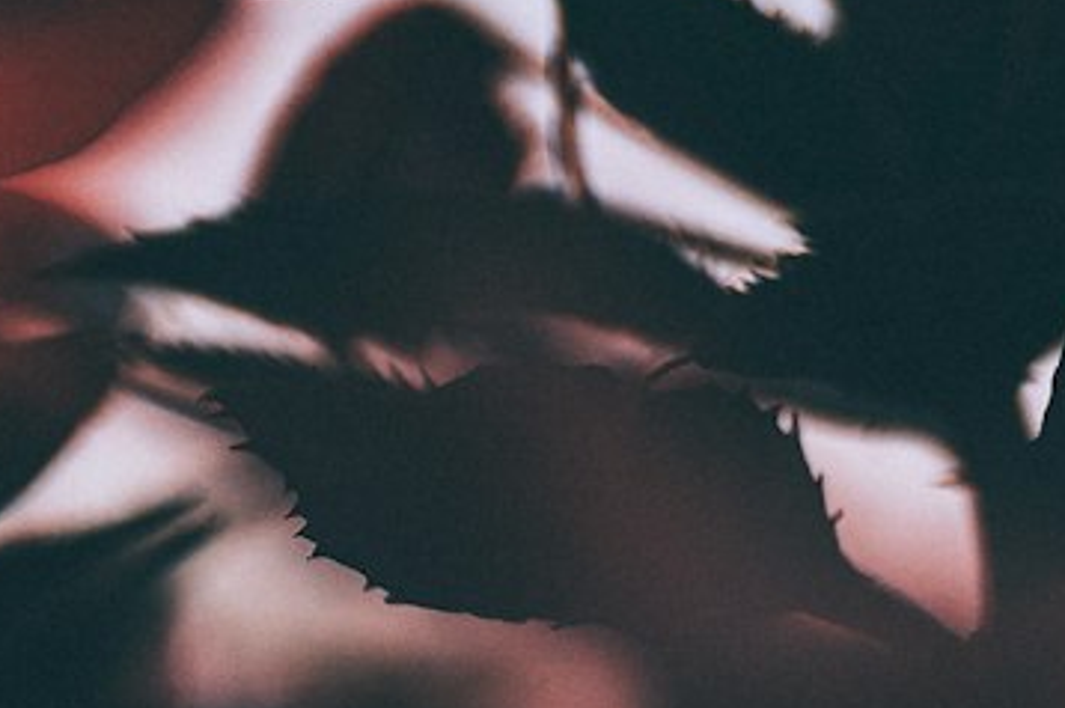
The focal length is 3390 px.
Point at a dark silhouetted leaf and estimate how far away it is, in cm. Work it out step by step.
Position in the image: (557, 501)
Endpoints: (191, 385), (914, 608)
Size in the image = √((914 - 191)² + (608 - 385)²) = 757 px
Actual size ≈ 3.0 cm
Distance from the camera = focal length · actual size / size in the image = 3390 · 3.0 / 757 = 13.4 cm
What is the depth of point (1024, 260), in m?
0.14
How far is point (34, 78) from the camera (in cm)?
17.5
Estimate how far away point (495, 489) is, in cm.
13.4
